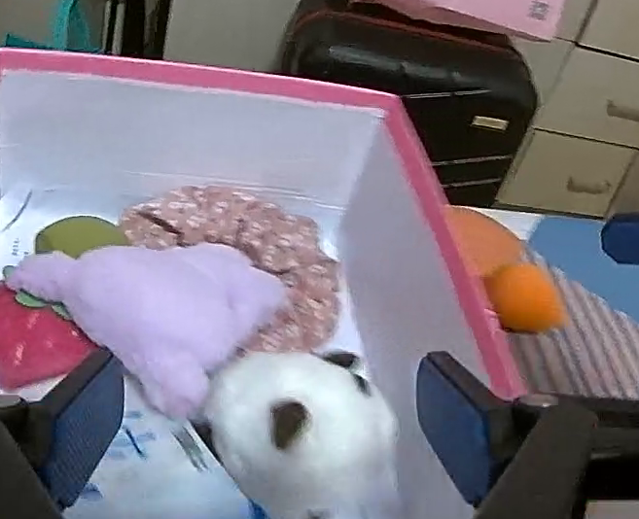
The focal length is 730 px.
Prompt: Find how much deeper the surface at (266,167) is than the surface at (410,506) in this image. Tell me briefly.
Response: Roughly 7.1 cm farther from the camera.

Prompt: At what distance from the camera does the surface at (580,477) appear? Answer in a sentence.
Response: That's 8.4 cm.

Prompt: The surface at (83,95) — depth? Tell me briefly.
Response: Looks like 33.2 cm.

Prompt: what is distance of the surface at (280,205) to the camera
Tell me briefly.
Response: Estimated at 40.5 cm.

